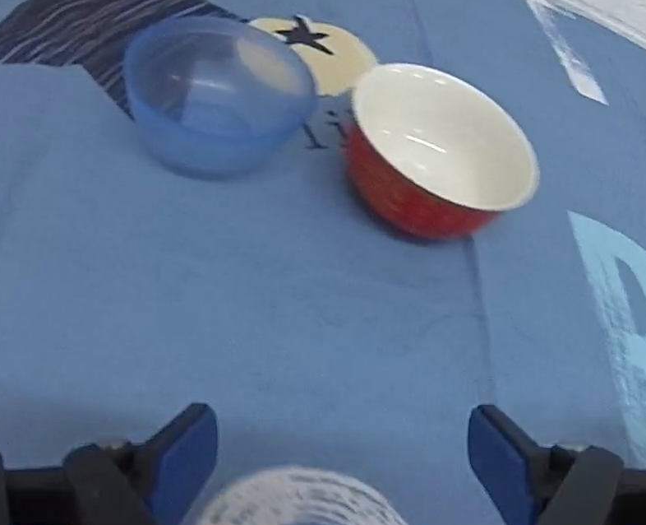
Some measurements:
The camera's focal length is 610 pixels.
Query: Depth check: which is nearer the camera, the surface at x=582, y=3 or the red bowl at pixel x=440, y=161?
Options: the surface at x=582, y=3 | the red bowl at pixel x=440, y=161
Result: the red bowl at pixel x=440, y=161
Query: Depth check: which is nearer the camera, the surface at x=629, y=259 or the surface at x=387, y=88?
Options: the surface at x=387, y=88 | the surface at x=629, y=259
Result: the surface at x=387, y=88
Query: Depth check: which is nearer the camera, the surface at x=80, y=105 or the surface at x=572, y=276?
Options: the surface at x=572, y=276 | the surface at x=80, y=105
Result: the surface at x=80, y=105
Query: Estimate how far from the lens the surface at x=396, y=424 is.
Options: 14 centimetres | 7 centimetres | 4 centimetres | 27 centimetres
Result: 27 centimetres
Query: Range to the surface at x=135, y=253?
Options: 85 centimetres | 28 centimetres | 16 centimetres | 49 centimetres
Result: 28 centimetres
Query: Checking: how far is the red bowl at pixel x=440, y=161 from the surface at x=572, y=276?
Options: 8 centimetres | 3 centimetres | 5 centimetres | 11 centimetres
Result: 11 centimetres
